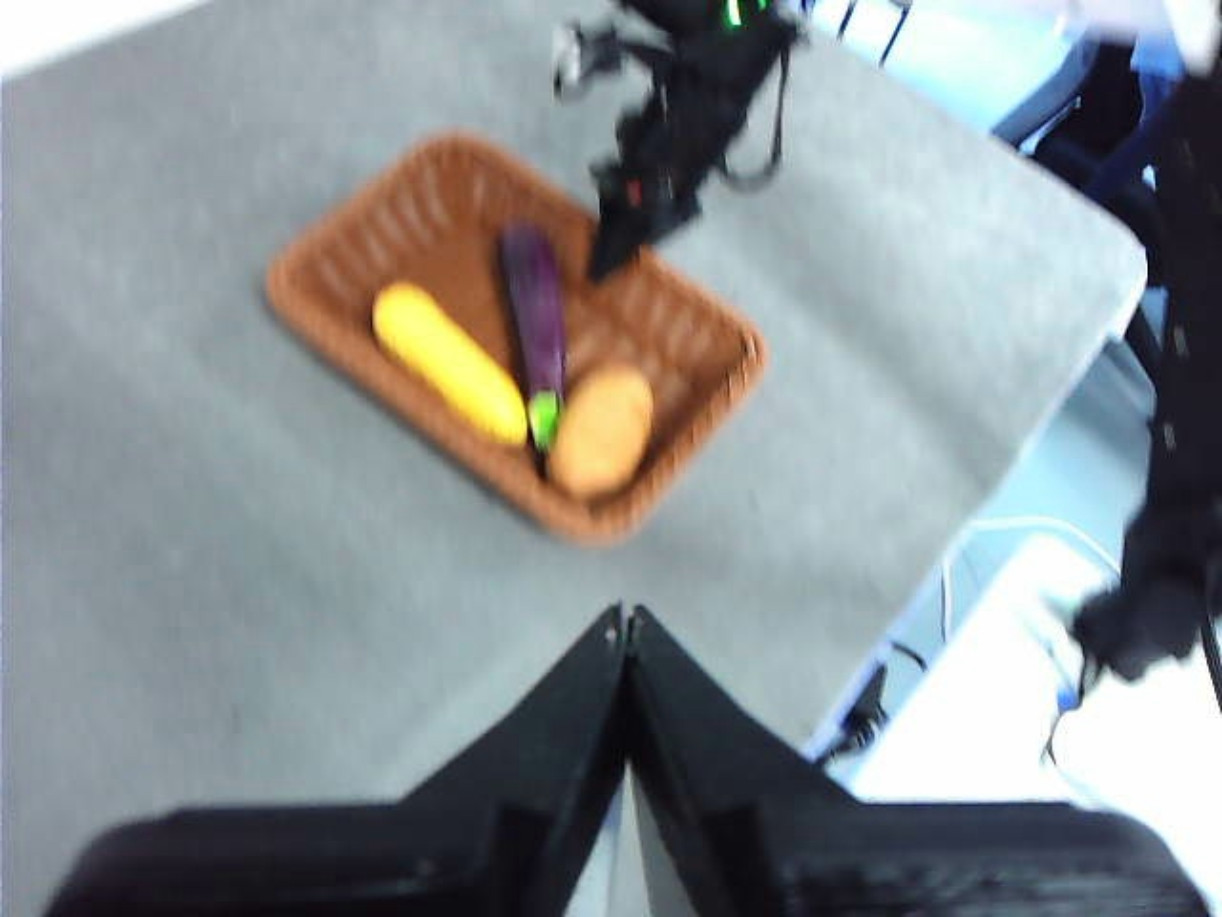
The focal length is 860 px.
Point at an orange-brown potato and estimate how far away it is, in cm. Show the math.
Location: (602, 432)
Endpoints: (560, 420), (648, 445)
Span in pixels = sqrt((648 - 560)^2 + (445 - 420)^2) = 91 px
Actual span: about 6.2 cm
Distance from the camera = focal length * actual span / span in pixels = 860 * 6.2 / 91 = 58.6 cm
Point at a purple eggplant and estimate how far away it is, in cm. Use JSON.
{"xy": [533, 314], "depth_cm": 62.1}
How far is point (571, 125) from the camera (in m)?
0.78
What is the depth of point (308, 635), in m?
0.51
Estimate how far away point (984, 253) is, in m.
0.79
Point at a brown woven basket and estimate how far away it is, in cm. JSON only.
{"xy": [302, 306], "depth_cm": 56.2}
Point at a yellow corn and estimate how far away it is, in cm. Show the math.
Location: (447, 358)
Endpoints: (378, 294), (526, 441)
Span in pixels = sqrt((526 - 378)^2 + (441 - 294)^2) = 209 px
Actual span: about 15.0 cm
Distance from the camera = focal length * actual span / span in pixels = 860 * 15.0 / 209 = 61.7 cm
